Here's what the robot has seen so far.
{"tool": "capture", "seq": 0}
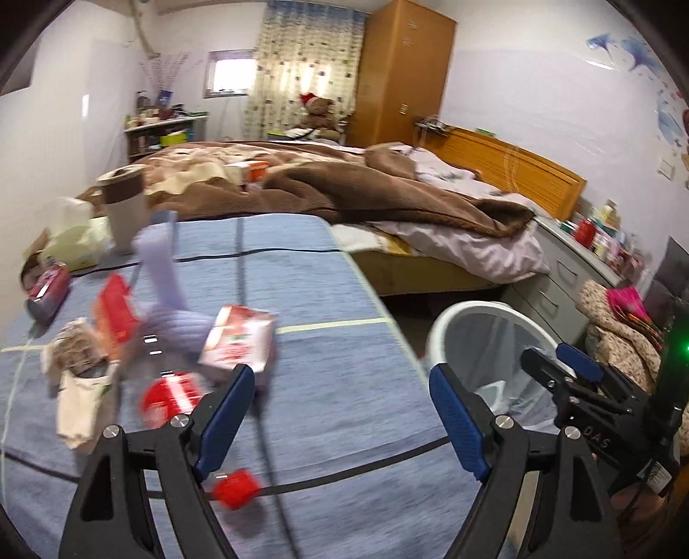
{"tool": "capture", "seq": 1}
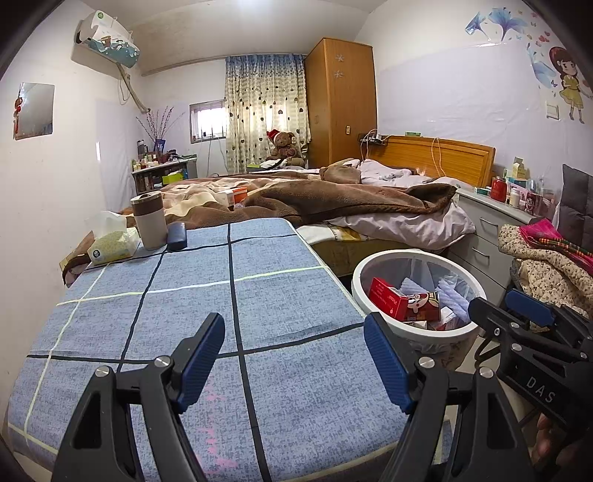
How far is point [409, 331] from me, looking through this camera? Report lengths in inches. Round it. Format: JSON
{"value_in": 9}
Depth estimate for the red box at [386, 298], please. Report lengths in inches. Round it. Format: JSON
{"value_in": 13}
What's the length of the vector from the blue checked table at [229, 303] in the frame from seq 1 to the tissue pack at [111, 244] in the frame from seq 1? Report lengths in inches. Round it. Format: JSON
{"value_in": 15}
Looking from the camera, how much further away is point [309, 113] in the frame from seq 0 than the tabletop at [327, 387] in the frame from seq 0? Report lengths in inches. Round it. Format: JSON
{"value_in": 74}
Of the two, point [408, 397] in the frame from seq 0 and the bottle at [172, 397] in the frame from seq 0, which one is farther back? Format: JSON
{"value": "point [408, 397] in the frame from seq 0"}
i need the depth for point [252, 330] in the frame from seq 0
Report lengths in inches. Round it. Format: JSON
{"value_in": 9}
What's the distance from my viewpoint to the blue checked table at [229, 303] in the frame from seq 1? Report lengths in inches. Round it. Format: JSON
{"value_in": 12}
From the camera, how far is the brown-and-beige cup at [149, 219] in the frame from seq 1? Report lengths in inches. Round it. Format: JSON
{"value_in": 18}
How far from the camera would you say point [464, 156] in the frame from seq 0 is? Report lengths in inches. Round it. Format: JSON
{"value_in": 57}
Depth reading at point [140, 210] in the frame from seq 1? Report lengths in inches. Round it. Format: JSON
{"value_in": 17}
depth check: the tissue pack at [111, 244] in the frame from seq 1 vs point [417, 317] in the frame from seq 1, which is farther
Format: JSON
{"value": "tissue pack at [111, 244] in the frame from seq 1"}
